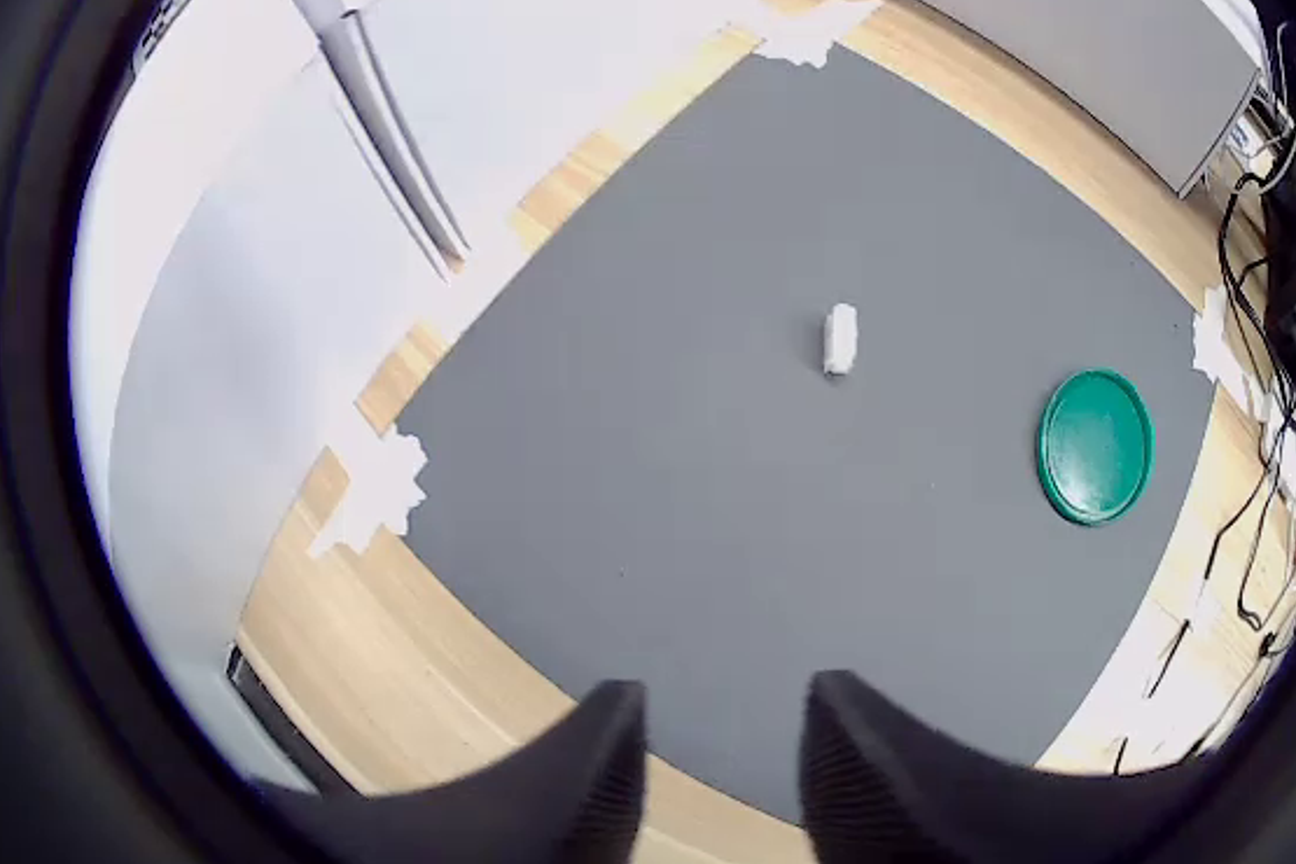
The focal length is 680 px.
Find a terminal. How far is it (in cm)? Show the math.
Location: (841, 339)
Edges: (840, 304), (840, 374)
Span in pixels = 374 − 304 = 70 px
True span ≈ 3.1 cm
Distance from the camera = focal length × true span ÷ span in pixels = 680 × 3.1 ÷ 70 = 30.1 cm
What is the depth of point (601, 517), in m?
0.28
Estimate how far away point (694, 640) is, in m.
0.26
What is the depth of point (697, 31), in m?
0.38
